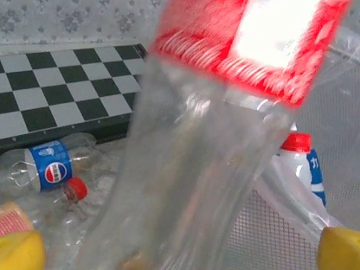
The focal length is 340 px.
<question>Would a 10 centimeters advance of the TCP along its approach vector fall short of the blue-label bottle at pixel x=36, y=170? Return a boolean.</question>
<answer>true</answer>
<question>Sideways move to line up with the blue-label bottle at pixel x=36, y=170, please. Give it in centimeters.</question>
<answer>To be in line with the blue-label bottle at pixel x=36, y=170, the fingertips should slide 16.9 centimeters left.</answer>
